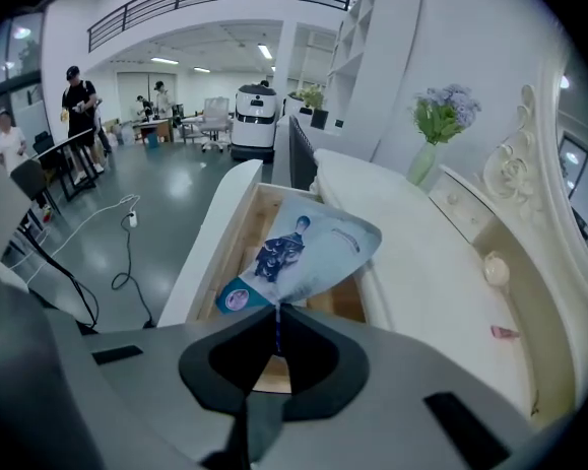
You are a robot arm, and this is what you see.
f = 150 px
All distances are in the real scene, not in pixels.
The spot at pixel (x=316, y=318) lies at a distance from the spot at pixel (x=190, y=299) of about 4in.
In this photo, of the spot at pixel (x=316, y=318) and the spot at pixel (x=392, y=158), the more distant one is the spot at pixel (x=392, y=158).
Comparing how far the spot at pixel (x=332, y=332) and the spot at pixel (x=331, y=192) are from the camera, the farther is the spot at pixel (x=331, y=192).
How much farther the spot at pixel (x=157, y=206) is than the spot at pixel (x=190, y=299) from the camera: 45in.
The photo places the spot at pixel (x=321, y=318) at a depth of 3in.
